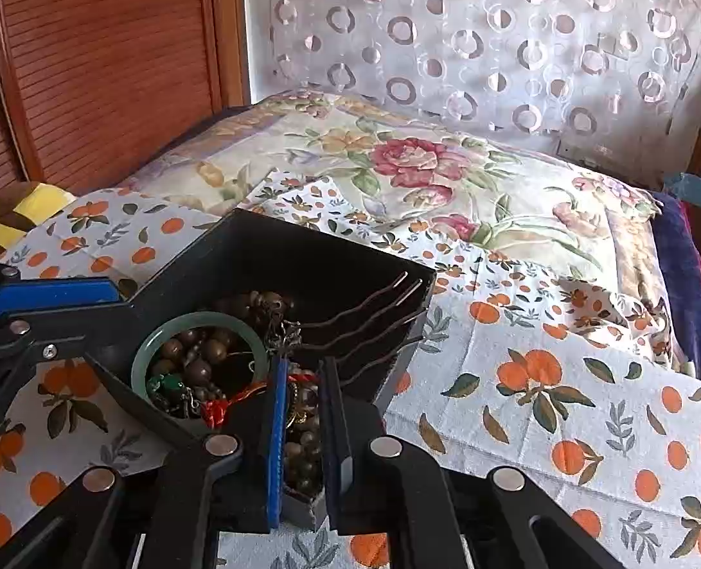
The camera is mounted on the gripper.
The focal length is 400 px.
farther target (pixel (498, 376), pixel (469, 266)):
Pixel (469, 266)
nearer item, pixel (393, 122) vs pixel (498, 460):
Pixel (498, 460)
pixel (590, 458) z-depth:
177 mm
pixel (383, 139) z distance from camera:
1130 mm
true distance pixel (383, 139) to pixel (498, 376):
1033 mm
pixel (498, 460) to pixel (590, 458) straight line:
59 mm
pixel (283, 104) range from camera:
1222 mm
